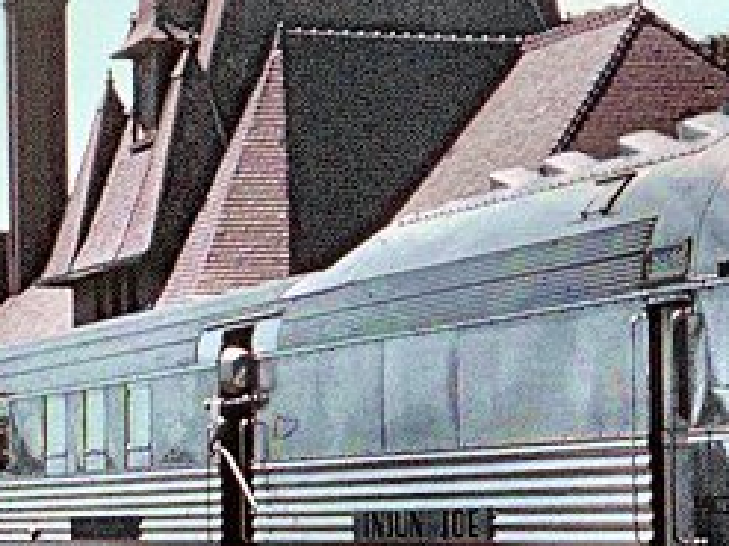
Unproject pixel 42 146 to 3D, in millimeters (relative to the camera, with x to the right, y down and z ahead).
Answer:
(-7301, -2879, 66407)

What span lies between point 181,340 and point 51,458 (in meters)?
3.73

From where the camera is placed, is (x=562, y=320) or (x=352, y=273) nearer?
(x=562, y=320)

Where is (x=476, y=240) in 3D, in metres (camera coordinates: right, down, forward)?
(0.64, -0.19, 16.49)

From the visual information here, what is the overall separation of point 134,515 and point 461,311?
655cm

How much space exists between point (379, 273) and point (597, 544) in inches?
149

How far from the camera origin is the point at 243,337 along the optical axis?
20021 mm

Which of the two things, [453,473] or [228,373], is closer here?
[453,473]

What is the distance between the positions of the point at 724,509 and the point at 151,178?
1597 inches

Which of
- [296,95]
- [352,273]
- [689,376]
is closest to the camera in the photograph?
[689,376]

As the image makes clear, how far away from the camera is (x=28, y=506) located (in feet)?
82.3

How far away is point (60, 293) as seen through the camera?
63.5 meters

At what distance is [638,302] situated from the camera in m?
14.2

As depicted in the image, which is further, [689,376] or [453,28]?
[453,28]

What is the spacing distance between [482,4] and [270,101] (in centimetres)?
496

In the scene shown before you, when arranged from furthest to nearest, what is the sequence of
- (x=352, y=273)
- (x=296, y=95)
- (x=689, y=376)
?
(x=296, y=95) → (x=352, y=273) → (x=689, y=376)

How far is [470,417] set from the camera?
15.9 meters

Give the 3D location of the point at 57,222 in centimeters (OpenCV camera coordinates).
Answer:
(-703, -114, 6696)

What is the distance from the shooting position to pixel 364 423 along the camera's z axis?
690 inches

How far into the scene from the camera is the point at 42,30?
221 ft

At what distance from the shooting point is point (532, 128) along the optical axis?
45.3 meters

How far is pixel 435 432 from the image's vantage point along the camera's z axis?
1641 centimetres

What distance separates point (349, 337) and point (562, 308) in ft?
10.2
